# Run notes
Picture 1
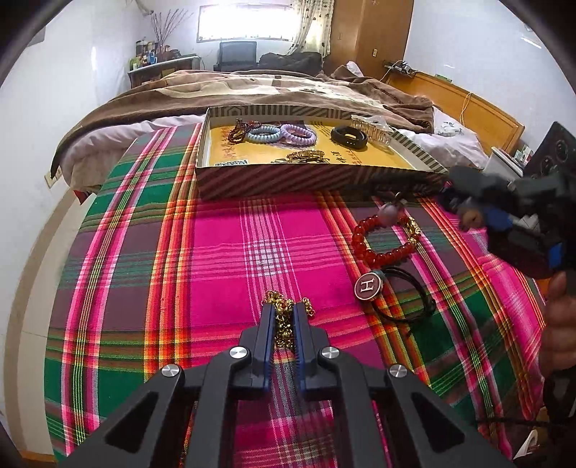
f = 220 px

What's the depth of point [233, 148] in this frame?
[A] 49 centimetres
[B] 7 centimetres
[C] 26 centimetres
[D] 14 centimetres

[C]

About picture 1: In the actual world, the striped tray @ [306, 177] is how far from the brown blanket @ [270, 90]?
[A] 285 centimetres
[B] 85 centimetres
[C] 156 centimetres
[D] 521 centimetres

[B]

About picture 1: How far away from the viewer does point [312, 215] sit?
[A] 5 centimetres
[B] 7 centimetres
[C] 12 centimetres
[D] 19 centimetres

[D]

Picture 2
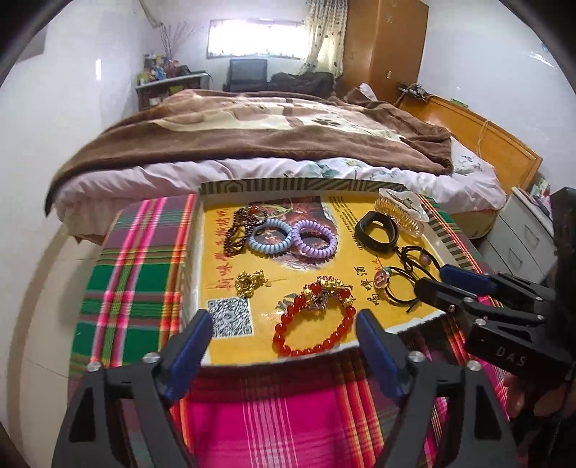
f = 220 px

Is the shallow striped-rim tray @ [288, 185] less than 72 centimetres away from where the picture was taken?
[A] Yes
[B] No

[A]

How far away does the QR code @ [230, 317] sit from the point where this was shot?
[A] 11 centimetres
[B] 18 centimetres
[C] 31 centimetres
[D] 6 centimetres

[B]

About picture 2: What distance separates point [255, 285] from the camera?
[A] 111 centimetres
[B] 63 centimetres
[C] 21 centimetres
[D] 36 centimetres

[C]

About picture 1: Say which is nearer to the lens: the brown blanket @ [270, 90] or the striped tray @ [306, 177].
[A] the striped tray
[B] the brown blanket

[A]

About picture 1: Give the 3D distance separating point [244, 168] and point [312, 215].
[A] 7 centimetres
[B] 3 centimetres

[A]

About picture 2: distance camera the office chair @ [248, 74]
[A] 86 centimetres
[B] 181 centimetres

[B]

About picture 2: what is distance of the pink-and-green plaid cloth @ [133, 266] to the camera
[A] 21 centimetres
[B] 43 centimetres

[A]

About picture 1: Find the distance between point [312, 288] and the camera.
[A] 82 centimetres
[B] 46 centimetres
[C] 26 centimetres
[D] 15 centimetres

[D]

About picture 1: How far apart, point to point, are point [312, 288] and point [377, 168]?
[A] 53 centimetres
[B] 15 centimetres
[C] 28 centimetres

[B]

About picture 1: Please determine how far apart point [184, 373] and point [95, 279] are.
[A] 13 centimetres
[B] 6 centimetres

[A]

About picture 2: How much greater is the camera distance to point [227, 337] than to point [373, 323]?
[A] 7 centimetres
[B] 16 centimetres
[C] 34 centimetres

[A]

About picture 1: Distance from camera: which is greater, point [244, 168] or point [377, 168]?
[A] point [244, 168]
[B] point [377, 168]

[B]

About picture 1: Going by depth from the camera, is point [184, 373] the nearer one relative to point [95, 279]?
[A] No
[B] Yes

[B]

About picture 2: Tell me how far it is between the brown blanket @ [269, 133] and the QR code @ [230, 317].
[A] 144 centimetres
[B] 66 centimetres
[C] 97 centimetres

[B]

